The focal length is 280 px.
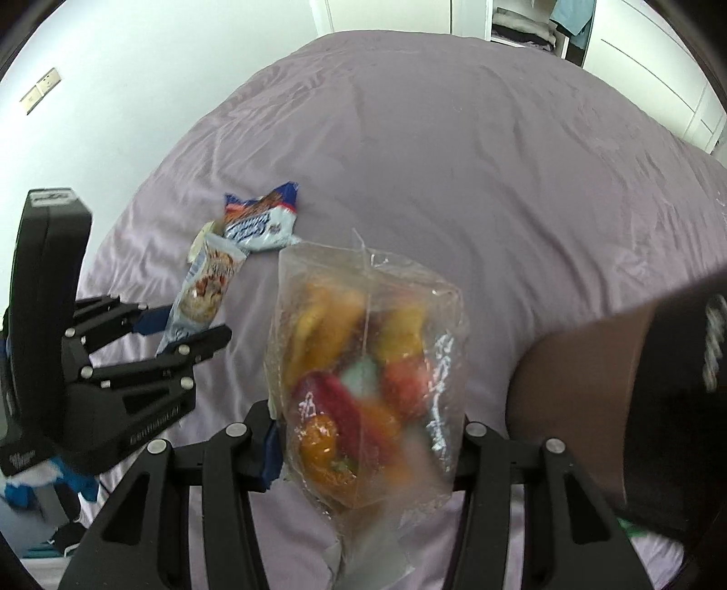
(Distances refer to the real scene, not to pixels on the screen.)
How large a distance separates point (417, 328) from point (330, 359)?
25 mm

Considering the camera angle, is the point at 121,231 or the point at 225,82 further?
the point at 225,82

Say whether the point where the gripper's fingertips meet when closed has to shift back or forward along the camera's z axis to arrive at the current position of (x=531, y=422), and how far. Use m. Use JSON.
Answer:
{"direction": "forward", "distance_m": 0.036}

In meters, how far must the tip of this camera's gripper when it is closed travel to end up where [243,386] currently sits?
0.142

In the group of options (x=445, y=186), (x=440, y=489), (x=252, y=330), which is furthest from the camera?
(x=445, y=186)

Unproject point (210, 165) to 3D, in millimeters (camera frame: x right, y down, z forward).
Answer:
(-222, -210, 344)

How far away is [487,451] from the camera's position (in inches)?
2.53

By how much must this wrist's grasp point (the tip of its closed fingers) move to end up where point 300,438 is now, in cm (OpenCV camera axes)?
(-1.7, 0.1, -5.6)

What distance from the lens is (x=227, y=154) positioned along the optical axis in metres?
0.348

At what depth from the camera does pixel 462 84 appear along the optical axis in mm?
359

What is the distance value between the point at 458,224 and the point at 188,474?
0.278 metres

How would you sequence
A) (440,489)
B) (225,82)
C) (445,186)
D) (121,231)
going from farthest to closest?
(225,82) > (121,231) > (445,186) > (440,489)

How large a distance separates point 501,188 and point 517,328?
16.1 cm

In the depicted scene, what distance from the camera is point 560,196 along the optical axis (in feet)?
0.825

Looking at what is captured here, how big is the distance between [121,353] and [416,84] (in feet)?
1.968

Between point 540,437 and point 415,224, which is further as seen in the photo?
point 415,224

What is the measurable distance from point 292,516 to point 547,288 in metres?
0.302

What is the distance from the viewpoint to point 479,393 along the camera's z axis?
20.1 centimetres

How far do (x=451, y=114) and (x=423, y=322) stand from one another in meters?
0.395

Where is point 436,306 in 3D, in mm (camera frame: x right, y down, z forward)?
(23, 0, 79)

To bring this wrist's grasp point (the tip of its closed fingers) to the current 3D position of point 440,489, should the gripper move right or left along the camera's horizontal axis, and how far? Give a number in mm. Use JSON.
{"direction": "right", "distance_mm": 23}

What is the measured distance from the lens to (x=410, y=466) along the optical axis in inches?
2.67

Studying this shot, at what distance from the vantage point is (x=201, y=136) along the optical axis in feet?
1.282

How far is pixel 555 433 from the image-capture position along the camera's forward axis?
0.135 metres

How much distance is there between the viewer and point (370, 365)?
74 millimetres

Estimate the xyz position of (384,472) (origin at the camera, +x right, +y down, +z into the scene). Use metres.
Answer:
(0.008, 0.046, 0.068)

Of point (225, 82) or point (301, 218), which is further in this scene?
point (225, 82)
